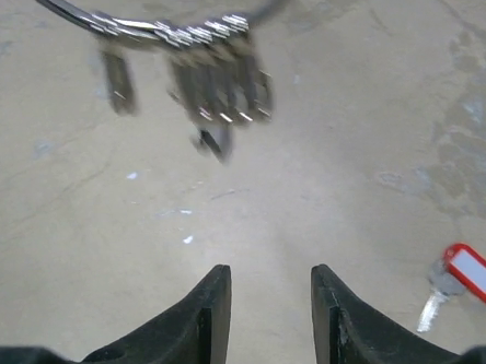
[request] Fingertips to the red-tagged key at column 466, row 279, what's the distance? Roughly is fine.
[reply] 18 centimetres
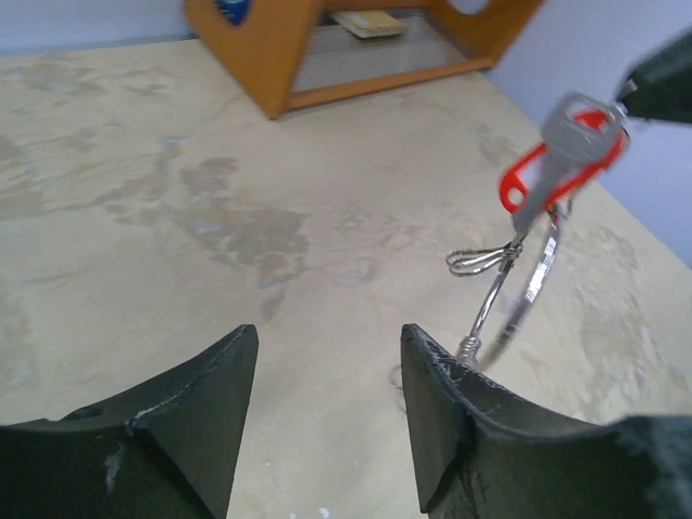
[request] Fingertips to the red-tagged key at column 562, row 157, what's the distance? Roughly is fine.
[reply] 11 centimetres
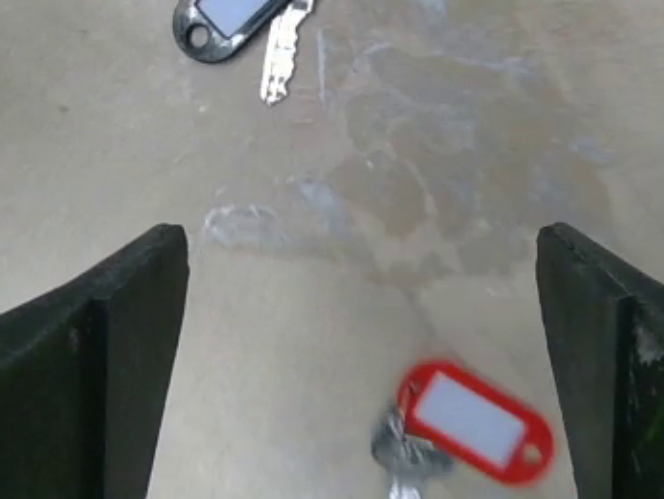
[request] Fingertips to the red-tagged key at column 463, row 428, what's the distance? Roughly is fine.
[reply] 9 centimetres
